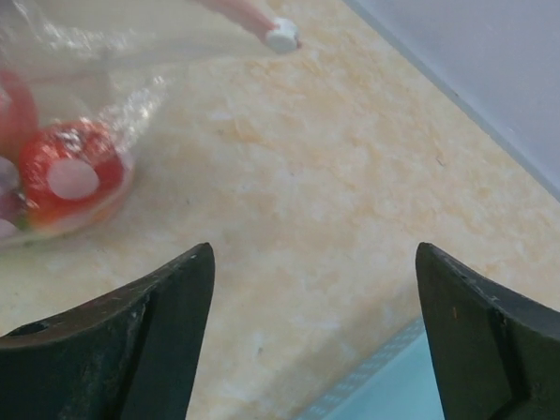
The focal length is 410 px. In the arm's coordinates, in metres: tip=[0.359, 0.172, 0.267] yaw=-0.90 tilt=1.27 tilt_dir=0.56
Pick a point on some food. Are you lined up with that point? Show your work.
Food: pixel (73, 169)
Spot straight below the gripper: (226, 318)
Offset right in the image ≈ -0.112 m
Offset up in the image ≈ 0.066 m
Image right, in the arm's axes = (cos(yaw), sin(yaw)) = (cos(-0.90), sin(-0.90)) = (0.622, -0.783)
Image up, in the arm's axes = (-sin(yaw), cos(yaw)) = (0.783, 0.622)
Move = offset right × image right + offset up × image up = -0.112 × (0.622, -0.783) + 0.066 × (0.783, 0.622) = (-0.018, 0.129) m
New position = tip + move = (0.359, 0.172) + (-0.018, 0.129) = (0.341, 0.301) m
Distance to move = √((-0.018)² + 0.129²) = 0.130 m
Lined up (within 0.02 m)? 0.130 ≥ 0.02, so no
